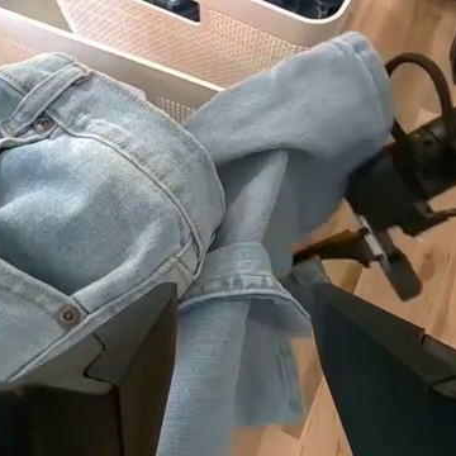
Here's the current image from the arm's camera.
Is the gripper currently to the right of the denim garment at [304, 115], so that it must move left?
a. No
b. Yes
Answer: a
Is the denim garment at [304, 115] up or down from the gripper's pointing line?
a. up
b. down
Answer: a
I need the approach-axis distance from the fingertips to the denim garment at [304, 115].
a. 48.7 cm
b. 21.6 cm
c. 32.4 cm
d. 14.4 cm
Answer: d
